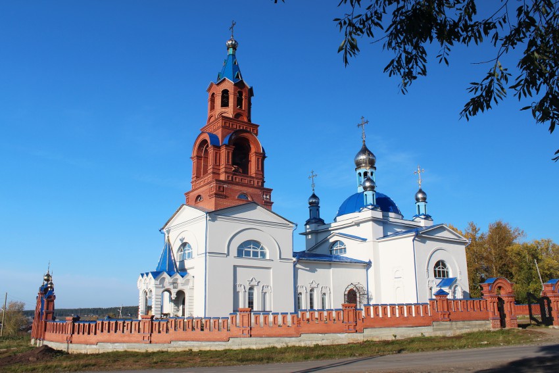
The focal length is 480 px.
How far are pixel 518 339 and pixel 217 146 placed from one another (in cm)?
1508

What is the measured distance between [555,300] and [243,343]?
1433cm

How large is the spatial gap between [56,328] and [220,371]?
10.4 meters

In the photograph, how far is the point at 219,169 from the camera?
23281mm

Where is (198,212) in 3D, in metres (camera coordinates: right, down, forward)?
(-3.68, 1.19, 21.84)

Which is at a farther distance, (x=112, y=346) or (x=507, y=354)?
(x=112, y=346)

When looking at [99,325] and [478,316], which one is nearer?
[99,325]

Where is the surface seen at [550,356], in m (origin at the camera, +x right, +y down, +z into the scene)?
(6.66, 4.19, 11.87)

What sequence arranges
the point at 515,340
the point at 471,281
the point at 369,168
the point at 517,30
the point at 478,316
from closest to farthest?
the point at 517,30, the point at 515,340, the point at 478,316, the point at 369,168, the point at 471,281

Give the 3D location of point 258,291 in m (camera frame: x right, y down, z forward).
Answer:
(-0.96, 4.75, 21.77)

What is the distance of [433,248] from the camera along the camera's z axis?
2595 centimetres

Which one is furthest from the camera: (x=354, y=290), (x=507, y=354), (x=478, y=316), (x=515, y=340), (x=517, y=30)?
(x=354, y=290)

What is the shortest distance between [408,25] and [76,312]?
228 feet

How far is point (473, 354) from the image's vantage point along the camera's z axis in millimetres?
13203

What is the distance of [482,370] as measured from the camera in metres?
10.1

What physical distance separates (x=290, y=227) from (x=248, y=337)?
8003mm

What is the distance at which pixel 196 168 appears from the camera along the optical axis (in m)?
24.6

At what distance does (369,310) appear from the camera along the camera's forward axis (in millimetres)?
18016

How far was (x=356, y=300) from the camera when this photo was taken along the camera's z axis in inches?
1005

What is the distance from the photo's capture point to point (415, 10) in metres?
6.14

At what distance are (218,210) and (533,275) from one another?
1117 inches

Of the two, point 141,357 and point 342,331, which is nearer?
point 141,357

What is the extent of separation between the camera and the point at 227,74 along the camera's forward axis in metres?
25.6
